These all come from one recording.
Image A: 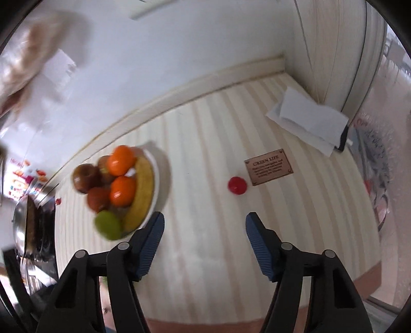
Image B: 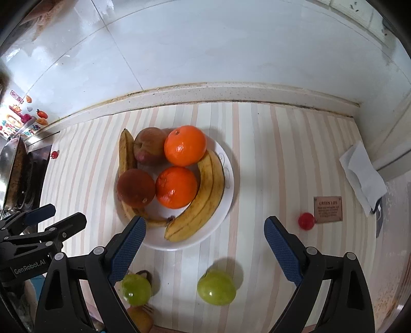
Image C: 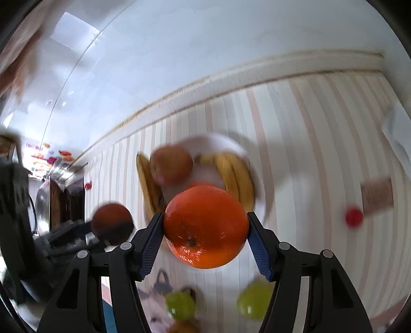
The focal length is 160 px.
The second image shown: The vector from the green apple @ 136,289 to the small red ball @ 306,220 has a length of twenty-nine centimetres.
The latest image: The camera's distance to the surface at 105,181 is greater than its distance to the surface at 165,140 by ten centimetres.
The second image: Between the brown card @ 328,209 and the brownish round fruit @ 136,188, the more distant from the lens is the brown card.
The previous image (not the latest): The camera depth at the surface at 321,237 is twenty-one centimetres.
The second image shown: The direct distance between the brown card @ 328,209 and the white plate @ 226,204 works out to twenty centimetres.
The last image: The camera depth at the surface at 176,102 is twenty-nine centimetres.
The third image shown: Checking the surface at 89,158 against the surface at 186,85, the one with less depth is the surface at 186,85.
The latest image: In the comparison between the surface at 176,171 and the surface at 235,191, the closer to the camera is the surface at 235,191.
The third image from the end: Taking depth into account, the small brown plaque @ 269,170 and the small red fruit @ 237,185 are six centimetres apart.
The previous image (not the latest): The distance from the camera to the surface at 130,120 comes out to thirty-four centimetres.
